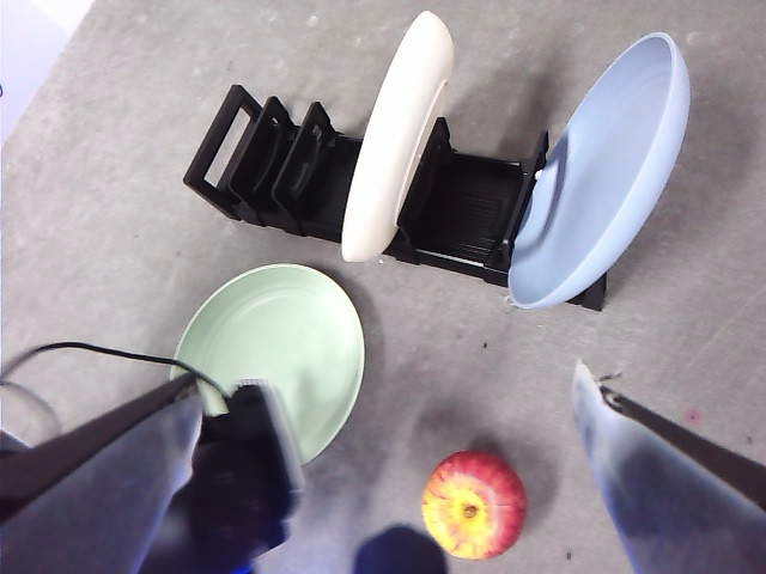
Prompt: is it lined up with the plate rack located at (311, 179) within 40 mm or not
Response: Nope

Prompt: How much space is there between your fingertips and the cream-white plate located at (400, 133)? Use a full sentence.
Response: Distance from the claw tips to the cream-white plate located at (400, 133) is estimated at 242 mm.

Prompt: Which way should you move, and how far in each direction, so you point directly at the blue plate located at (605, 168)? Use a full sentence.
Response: The in-plane displacement between the gripper axis and the blue plate located at (605, 168) amounts to 158 mm to the right and 8 mm up.

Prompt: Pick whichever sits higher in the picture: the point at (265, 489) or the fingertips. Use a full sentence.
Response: The fingertips are higher in the picture.

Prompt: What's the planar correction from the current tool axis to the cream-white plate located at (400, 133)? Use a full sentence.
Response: The in-plane displacement from the gripper axis to the cream-white plate located at (400, 133) amounts to 6 mm to the right and 39 mm up.

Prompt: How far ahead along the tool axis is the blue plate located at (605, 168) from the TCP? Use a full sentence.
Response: Ignoring sideways offset, the blue plate located at (605, 168) is ahead of the fingertips along the gripper's pointing direction by 290 mm.

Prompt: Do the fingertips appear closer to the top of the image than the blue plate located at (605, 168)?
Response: Nope.

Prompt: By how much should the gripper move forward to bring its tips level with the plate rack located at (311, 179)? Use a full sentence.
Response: The along-axis distance from the fingertips to the plate rack located at (311, 179) works out to 440 mm.

